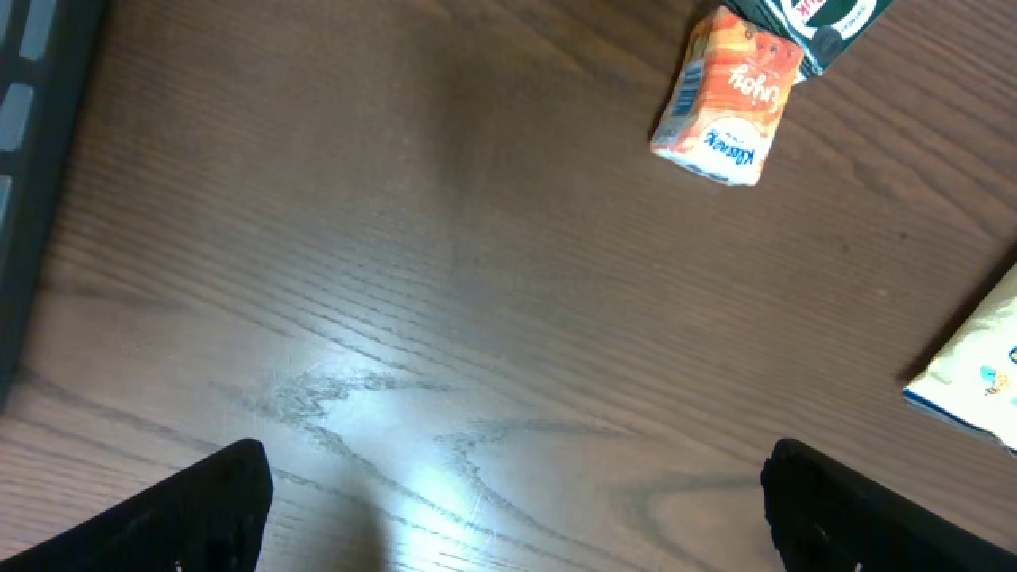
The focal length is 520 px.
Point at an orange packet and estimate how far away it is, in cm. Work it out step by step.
Position in the image: (715, 134)
Edges: (678, 78), (781, 116)
Size in the image = √((781 - 678)² + (116 - 78)²) = 110 px
Actual size ≈ 5.4 cm
Distance from the camera = focal length · actual size / size in the image = 520 · 5.4 / 110 = 25.5 cm
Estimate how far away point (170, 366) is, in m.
0.259
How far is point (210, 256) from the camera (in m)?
0.254
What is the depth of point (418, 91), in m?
0.259
